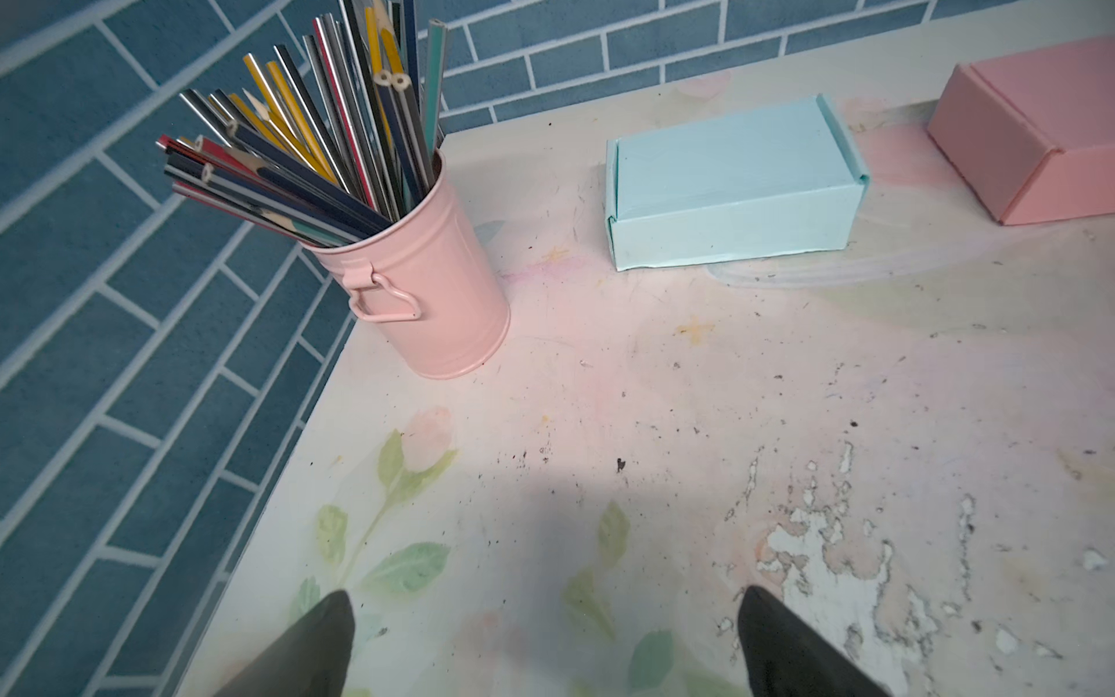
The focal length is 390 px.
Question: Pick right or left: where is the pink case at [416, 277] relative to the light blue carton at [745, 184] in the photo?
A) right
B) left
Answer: B

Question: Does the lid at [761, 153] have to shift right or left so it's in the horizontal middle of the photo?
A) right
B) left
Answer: B

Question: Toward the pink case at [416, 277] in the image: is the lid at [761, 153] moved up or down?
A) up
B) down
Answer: B

